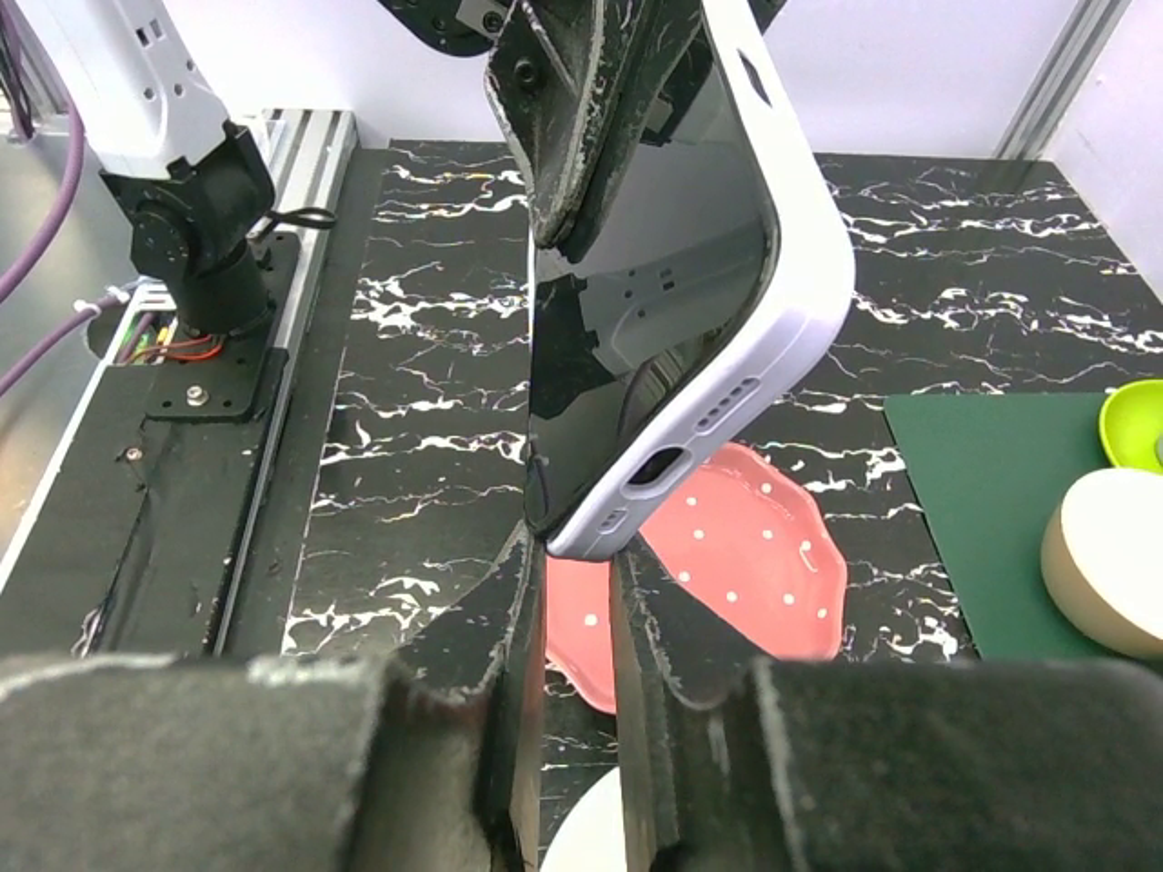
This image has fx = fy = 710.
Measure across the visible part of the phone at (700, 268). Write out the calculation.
Physical size ~ 7.9 cm
Edges: (527, 521), (799, 126)
Apparent size = sqrt((799 - 527)**2 + (521 - 126)**2) = 480 px
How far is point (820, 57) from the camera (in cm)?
70.4
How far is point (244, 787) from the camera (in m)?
0.030
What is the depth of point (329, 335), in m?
0.544
